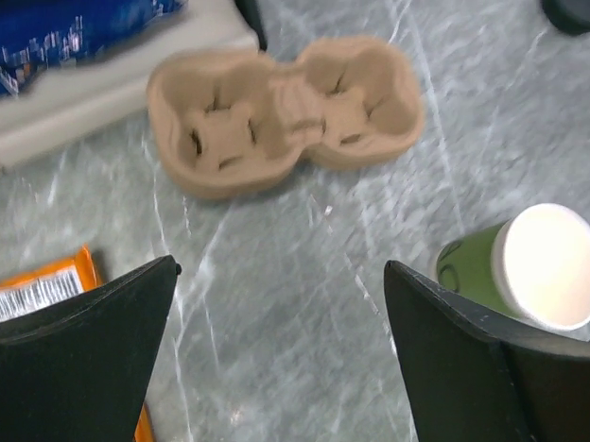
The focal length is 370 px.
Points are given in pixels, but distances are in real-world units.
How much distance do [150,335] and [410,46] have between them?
1.336 feet

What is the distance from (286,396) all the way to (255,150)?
20.3 cm

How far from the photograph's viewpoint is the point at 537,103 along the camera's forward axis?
1.440 feet

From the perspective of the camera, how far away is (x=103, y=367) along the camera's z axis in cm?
9.3

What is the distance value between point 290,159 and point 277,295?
0.391ft

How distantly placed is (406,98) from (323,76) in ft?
0.235

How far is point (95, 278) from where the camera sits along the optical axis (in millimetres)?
266

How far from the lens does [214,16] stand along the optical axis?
0.325m

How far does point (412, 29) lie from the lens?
1.358ft

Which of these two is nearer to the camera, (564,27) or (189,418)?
(189,418)

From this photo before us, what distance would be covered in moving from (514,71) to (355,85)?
23.6 cm

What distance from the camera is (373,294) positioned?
339mm

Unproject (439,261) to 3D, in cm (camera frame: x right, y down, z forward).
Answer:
(13.9, 3.9, 35.7)

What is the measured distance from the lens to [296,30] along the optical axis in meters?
0.375

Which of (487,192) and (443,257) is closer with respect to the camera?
(443,257)

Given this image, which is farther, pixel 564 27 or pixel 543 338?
pixel 564 27

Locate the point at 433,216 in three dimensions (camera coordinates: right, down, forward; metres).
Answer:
(0.139, -0.004, 0.371)

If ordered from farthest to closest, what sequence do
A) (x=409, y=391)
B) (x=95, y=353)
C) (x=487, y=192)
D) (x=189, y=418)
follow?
(x=487, y=192), (x=189, y=418), (x=409, y=391), (x=95, y=353)

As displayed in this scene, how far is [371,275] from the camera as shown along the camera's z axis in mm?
341

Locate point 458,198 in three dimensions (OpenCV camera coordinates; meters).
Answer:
(0.169, -0.023, 0.383)

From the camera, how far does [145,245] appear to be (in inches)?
11.73

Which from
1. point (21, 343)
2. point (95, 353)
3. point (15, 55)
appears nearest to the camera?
point (21, 343)

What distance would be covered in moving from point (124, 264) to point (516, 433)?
0.936ft
